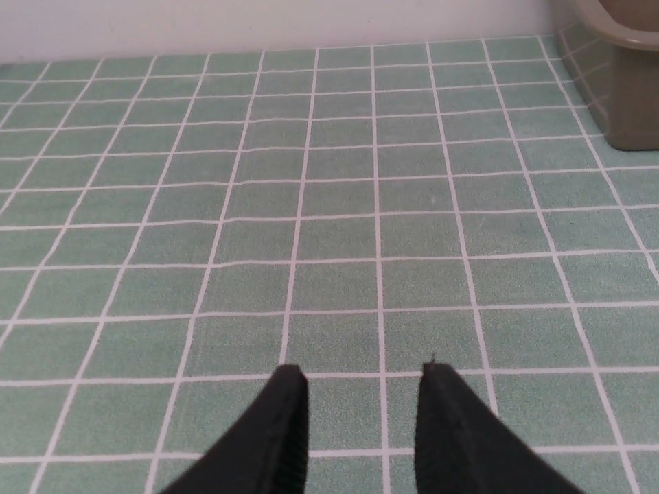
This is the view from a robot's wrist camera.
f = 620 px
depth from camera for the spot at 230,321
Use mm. ~314 millimeters
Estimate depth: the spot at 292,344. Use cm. ~30.1 centimeters
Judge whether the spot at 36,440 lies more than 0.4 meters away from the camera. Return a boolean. false
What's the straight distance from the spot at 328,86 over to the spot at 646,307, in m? ~0.295 meters
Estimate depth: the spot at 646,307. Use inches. ~12.2 inches
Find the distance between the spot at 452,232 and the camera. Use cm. ~36.0 centimeters
